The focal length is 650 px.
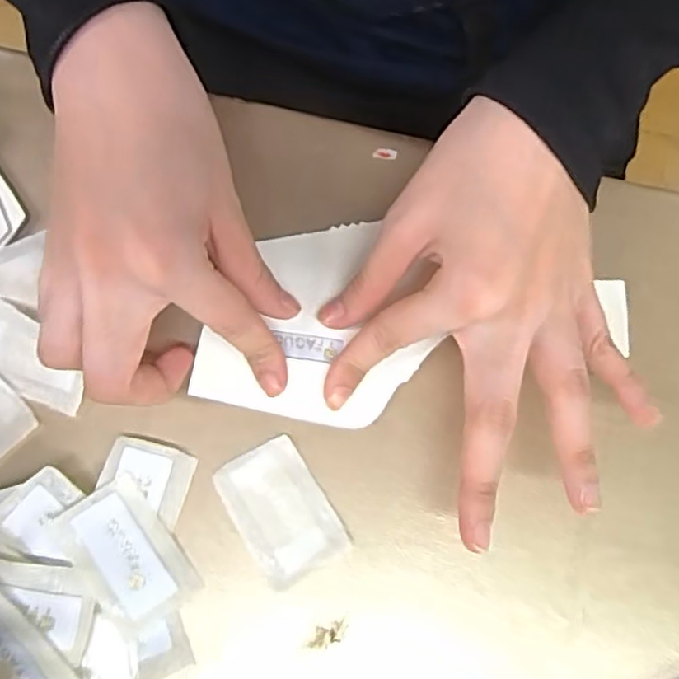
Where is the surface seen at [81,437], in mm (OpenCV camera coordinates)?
(-107, 41, 271)

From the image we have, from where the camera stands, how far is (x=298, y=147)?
0.31 meters

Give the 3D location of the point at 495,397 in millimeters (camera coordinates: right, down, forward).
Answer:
(57, 21, 238)

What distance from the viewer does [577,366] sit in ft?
0.80

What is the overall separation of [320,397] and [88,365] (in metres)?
0.09

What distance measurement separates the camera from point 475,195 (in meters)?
0.24

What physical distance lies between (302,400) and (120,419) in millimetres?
77

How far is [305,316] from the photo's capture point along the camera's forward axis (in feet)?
0.94

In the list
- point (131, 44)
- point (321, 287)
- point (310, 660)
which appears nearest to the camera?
point (131, 44)

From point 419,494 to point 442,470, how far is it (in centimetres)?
1.5

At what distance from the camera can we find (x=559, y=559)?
0.26 meters

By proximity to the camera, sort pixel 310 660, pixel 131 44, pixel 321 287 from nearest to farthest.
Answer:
1. pixel 131 44
2. pixel 310 660
3. pixel 321 287

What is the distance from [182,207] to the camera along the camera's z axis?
0.749ft

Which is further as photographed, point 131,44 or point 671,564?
point 671,564

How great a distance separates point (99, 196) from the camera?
227 millimetres

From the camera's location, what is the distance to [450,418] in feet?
0.92

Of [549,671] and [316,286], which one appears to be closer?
[549,671]

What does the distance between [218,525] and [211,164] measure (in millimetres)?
142

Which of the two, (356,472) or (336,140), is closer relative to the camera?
(356,472)

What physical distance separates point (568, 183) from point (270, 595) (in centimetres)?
19.7

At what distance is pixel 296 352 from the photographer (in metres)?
0.28

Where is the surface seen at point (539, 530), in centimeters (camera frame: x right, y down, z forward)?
(8.2, 7.8, 26.6)

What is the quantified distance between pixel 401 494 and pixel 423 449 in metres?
0.02
